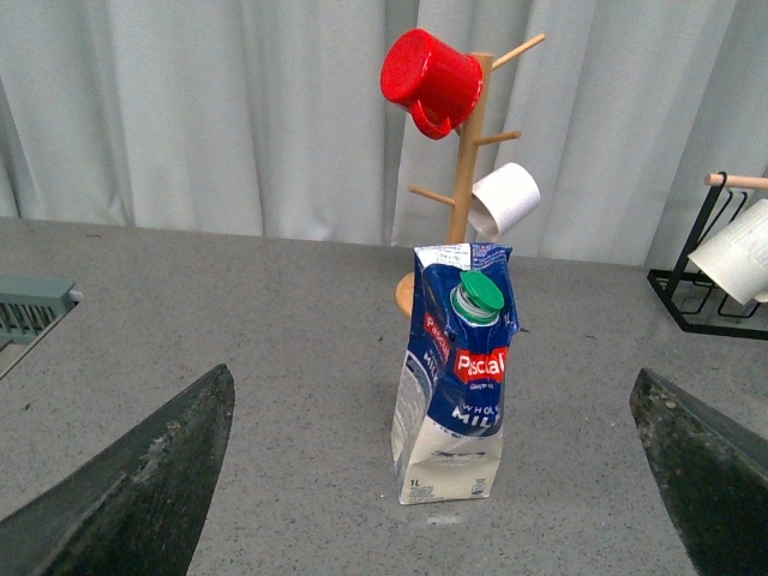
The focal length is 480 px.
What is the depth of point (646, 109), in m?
0.61
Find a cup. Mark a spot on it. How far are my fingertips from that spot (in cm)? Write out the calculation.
Where the fingertips would meet: at (432, 382), depth: about 10.2 cm
Cup: at (433, 81), depth: about 41.3 cm
Ahead = object depth - fingertip depth = 41.3 - 10.2 = 31.1 cm
Right of the fingertips: about 3.3 cm
Down from the fingertips: about -20.4 cm
Straight-line distance = sqrt(ahead^2 + right^2 + down^2) = sqrt(31.1^2 + 3.3^2 + (-20.4)^2) = 37.3 cm
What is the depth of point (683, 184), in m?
0.68
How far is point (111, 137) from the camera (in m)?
0.69
